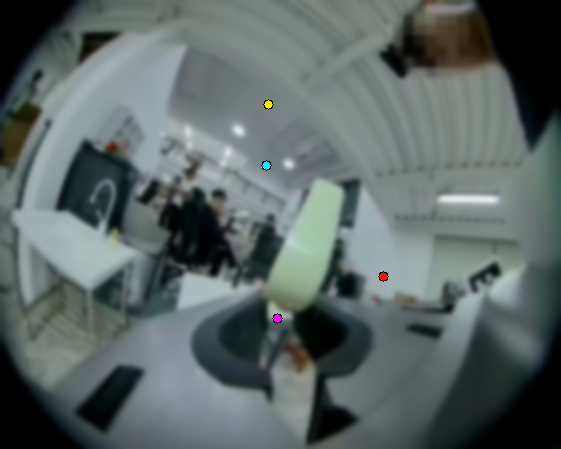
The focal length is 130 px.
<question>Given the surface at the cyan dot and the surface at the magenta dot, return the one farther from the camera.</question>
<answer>the surface at the cyan dot</answer>
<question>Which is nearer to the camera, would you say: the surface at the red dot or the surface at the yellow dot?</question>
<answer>the surface at the red dot</answer>
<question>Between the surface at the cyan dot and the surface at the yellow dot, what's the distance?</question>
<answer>3.12 m</answer>
